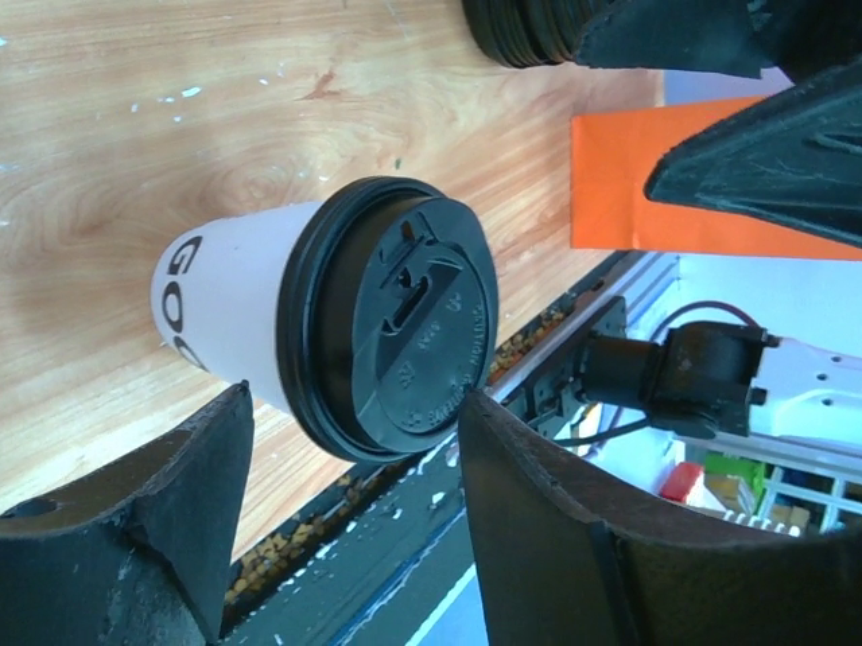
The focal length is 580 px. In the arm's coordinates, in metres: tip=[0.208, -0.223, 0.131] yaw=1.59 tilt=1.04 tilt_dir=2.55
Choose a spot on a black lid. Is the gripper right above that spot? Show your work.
Black lid: pixel (387, 295)
Where the gripper would land: (323, 389)
Error right in the picture ≈ 0.017 m
Error up in the picture ≈ 0.025 m
Picture right, in the arm's axes = (cos(yaw), sin(yaw)) = (cos(1.59), sin(1.59)) = (-0.019, 1.000)
Picture up, in the arm's axes = (-sin(yaw), cos(yaw)) = (-1.000, -0.019)
Move = error right × picture right + error up × picture up = 0.017 × (-0.019, 1.000) + 0.025 × (-1.000, -0.019) = (-0.025, 0.017) m
Target = tip + move = (0.208, -0.223) + (-0.025, 0.017) = (0.183, -0.206) m
Distance to move = √((-0.025)² + 0.017²) = 0.030 m
Lined up (within 0.02 m)? 0.030 ≥ 0.02, so no
